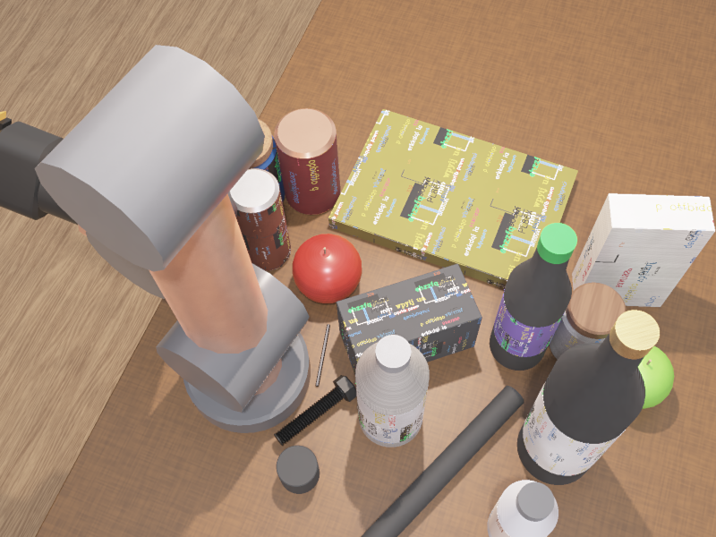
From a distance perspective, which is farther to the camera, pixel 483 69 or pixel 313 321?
pixel 483 69

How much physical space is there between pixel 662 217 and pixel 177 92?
0.475 meters

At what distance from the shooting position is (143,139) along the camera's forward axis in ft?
1.593

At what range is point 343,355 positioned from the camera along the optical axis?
2.899 feet

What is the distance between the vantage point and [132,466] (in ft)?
2.734

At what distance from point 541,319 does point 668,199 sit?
0.166 meters

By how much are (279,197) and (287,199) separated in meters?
0.126

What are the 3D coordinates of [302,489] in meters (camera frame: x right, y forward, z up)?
(-0.054, 0.799, -0.215)

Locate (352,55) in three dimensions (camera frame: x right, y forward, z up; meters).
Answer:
(-0.008, 1.078, 0.280)

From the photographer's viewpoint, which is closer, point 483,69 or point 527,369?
point 527,369

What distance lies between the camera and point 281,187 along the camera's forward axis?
946 millimetres

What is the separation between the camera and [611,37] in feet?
3.551

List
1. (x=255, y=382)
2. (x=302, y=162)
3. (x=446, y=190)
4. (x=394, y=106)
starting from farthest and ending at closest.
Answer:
1. (x=394, y=106)
2. (x=446, y=190)
3. (x=302, y=162)
4. (x=255, y=382)

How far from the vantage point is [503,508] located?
713 mm

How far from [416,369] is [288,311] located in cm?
13.1

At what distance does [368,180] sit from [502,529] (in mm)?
425

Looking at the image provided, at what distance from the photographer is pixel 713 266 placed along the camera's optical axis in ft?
3.029

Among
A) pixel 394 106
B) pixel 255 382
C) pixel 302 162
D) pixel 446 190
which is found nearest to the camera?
pixel 255 382

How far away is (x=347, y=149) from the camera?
39.72 inches

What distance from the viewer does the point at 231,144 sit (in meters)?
0.517

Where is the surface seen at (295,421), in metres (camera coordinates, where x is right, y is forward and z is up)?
(-0.063, 0.831, -0.154)

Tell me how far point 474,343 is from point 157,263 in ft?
1.454

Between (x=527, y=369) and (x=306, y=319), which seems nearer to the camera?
(x=306, y=319)
